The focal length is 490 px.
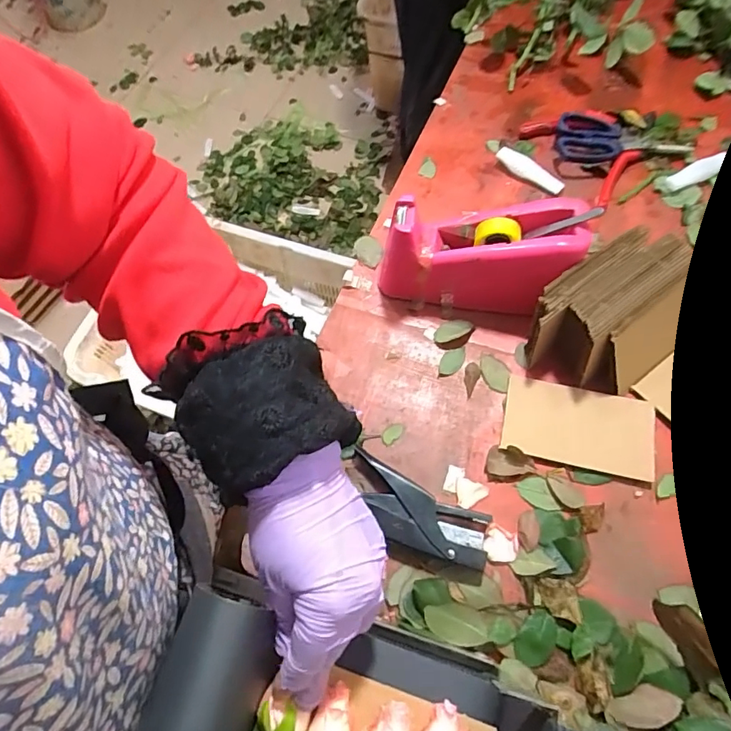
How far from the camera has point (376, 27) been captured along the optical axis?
4.978 feet

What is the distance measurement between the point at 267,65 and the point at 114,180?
2139 mm

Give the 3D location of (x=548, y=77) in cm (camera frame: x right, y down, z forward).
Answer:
(25.5, -40.1, 67.8)

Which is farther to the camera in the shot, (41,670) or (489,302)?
(489,302)

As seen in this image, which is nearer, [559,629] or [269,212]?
[559,629]

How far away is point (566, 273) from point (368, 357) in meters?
0.210

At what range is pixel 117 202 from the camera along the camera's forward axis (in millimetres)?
261

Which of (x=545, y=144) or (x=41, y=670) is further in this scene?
(x=545, y=144)

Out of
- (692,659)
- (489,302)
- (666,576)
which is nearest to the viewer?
(692,659)

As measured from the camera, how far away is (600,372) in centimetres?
46.8

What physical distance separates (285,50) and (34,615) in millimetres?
2355

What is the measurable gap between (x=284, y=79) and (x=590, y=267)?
6.332ft

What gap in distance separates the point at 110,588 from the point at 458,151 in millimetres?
611

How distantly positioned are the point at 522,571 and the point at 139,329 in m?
0.360

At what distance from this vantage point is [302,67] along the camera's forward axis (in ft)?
6.395

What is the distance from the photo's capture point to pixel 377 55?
1.628m

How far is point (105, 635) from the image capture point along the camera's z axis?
0.211m

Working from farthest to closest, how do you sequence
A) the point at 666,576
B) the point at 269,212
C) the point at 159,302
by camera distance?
1. the point at 269,212
2. the point at 666,576
3. the point at 159,302

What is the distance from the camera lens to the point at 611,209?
1.879 feet

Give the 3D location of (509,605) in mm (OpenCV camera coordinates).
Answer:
(120, 201, 407)

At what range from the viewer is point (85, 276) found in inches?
11.02

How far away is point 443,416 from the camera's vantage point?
48.9 cm

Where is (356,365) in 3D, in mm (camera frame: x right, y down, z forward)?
(-10, 0, 515)
